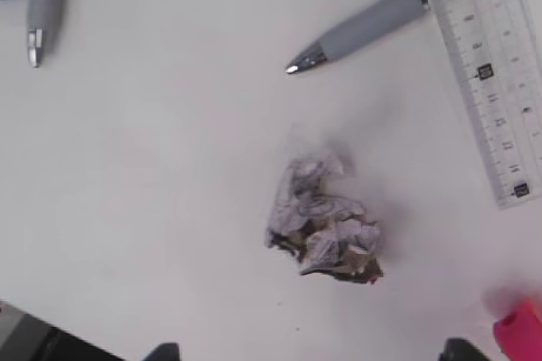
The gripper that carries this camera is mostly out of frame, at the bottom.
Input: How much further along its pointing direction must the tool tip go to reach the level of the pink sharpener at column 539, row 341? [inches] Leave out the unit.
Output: 3.1
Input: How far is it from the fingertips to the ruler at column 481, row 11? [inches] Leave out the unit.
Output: 5.9
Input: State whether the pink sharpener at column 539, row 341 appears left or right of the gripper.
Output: right
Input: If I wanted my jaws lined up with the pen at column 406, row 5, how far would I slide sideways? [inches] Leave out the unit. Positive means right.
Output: 1.5
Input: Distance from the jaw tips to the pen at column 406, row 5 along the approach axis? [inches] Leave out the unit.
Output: 4.7
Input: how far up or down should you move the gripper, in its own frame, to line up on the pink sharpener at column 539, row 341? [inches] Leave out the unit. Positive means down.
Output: 2.0
